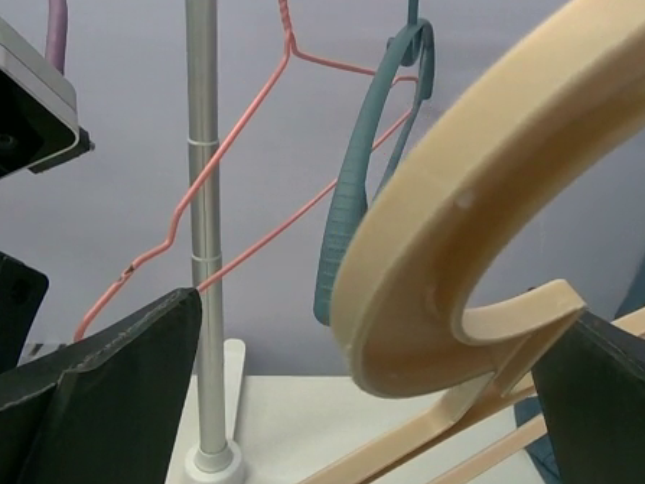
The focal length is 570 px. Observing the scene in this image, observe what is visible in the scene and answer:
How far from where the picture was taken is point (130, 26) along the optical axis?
1.838 feet

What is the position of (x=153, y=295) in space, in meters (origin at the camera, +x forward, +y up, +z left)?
(0.710, -0.065, 0.206)

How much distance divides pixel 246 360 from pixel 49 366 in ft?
2.201

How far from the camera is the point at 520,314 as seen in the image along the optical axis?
11.0cm

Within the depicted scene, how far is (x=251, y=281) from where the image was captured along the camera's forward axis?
2.273ft

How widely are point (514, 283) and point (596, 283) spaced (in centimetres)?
10.5

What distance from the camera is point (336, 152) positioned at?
61.1cm

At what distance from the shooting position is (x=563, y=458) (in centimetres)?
11.8

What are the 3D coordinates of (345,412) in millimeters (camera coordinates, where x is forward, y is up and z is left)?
(648, -194, -27)

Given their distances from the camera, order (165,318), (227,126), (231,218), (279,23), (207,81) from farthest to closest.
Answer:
(231,218) → (227,126) → (279,23) → (207,81) → (165,318)

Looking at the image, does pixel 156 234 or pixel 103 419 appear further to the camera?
pixel 156 234

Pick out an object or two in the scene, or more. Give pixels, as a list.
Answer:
- pink wire hanger (286, 6)
- blue hanger (355, 165)

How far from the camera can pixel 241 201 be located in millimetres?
643

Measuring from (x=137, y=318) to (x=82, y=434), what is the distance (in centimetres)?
3.3

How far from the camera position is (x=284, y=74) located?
57.4 cm

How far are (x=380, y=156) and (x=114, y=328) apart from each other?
51.5 centimetres

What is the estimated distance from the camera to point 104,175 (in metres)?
0.636

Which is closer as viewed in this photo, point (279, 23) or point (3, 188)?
point (279, 23)
